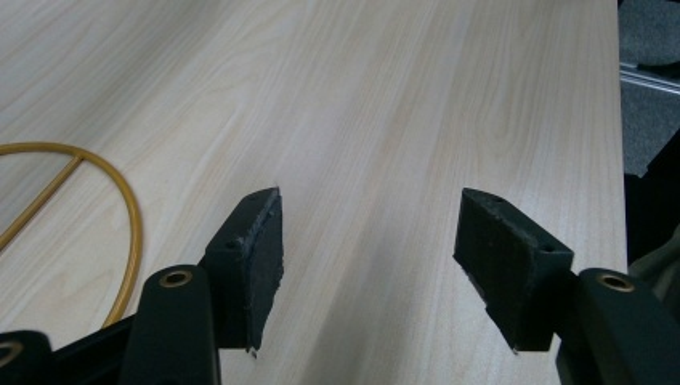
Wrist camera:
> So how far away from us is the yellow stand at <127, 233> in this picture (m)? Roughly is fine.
approximately 0.18 metres
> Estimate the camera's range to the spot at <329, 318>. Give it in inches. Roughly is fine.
approximately 6 inches
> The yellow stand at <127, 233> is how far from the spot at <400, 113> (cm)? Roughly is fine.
approximately 17 centimetres
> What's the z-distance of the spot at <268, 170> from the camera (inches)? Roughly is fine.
approximately 8 inches
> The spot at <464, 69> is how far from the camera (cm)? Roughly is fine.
approximately 24 centimetres
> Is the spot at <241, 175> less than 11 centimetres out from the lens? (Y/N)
N
